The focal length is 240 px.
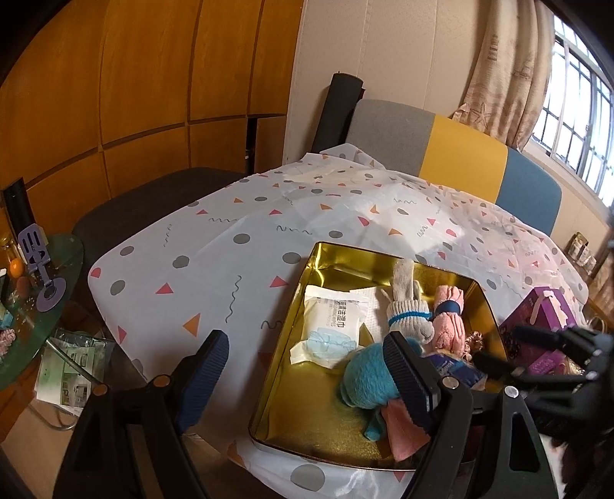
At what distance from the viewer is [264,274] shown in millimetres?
346

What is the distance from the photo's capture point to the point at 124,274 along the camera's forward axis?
302mm

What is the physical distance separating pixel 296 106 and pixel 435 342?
1.489 m

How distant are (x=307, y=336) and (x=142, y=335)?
0.675ft

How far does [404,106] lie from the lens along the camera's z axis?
829 mm

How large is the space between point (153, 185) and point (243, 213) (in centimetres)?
39.7

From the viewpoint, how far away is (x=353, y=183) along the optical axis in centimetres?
64.8

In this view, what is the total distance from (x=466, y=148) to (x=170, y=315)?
1.140 m

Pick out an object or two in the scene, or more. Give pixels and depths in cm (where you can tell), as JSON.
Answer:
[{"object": "glass side table", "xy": [52, 326]}, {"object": "tissue pack", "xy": [453, 368], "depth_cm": 18.6}]

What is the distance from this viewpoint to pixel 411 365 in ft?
0.273

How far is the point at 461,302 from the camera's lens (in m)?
0.282

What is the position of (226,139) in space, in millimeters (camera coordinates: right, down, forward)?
(-372, -612, 952)

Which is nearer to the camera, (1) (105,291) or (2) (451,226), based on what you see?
(1) (105,291)

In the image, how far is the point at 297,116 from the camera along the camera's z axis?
1.260m

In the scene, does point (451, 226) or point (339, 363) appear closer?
point (339, 363)

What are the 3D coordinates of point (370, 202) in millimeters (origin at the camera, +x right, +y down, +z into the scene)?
(164, -162, 552)

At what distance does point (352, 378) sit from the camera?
0.190 metres

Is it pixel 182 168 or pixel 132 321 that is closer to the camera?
pixel 132 321
